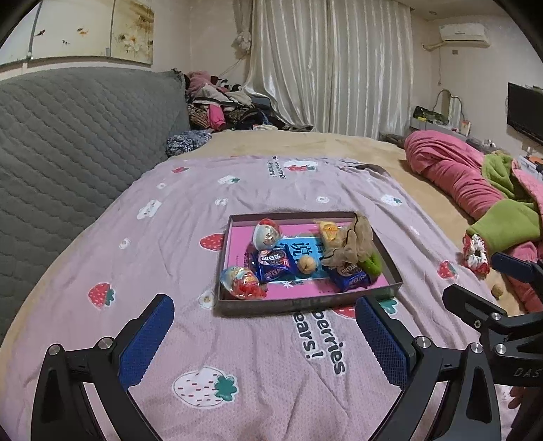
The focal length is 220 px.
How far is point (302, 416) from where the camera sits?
0.549ft

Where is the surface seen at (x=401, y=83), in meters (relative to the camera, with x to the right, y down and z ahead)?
(1.792, -1.919, 2.152)

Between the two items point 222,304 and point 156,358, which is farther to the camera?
point 222,304

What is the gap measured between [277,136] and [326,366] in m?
1.349

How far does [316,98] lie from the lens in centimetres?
230.1

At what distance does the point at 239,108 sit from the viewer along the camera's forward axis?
1.751m

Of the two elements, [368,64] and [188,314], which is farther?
[368,64]

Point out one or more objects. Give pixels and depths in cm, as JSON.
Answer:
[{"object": "strawberry-print blanket", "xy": [235, 351], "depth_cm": 24.9}, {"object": "crumpled tan cloth", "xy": [351, 238], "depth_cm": 32.2}, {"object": "shallow box", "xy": [307, 302], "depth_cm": 30.3}, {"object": "walnut", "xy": [307, 265], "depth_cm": 35.6}]

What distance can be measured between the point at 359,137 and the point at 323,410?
5.514 feet

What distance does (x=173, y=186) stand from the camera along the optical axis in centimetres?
65.2

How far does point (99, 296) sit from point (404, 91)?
3.505m

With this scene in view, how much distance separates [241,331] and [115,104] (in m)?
0.987

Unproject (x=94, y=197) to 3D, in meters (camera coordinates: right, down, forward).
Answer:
(-0.598, -0.090, 0.552)

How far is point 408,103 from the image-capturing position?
230.8 cm

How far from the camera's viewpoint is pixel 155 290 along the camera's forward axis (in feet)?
1.044

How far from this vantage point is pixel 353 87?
2.217 m

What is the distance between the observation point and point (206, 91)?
1.579 metres

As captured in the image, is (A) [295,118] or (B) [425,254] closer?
(B) [425,254]
